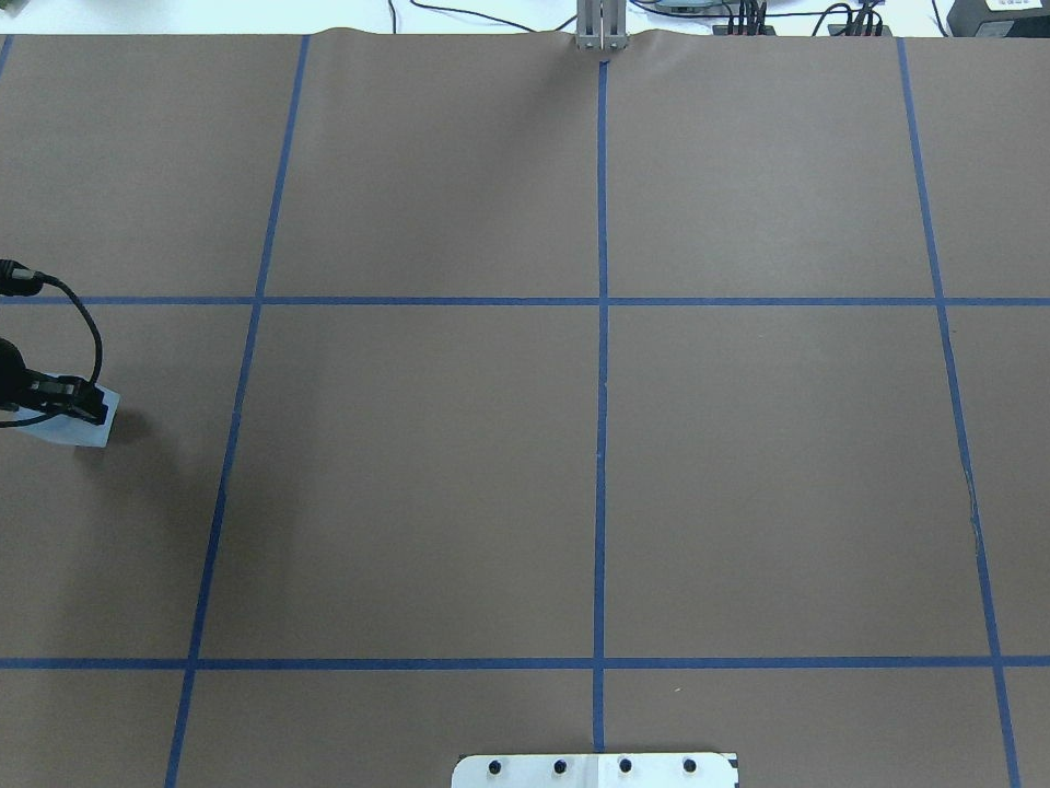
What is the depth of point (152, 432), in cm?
83.7
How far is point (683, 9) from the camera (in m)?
1.182
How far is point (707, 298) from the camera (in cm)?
90.2
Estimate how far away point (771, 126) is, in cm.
99.1
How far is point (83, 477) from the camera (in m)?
0.817
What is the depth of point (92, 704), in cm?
73.5
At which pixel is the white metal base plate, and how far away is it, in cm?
(602, 771), 71.0 cm
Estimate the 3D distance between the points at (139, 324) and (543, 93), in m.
0.574
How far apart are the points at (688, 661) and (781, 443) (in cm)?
25.4
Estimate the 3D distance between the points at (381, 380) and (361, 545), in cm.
18.7
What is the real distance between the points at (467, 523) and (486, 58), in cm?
63.1
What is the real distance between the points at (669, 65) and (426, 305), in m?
0.471
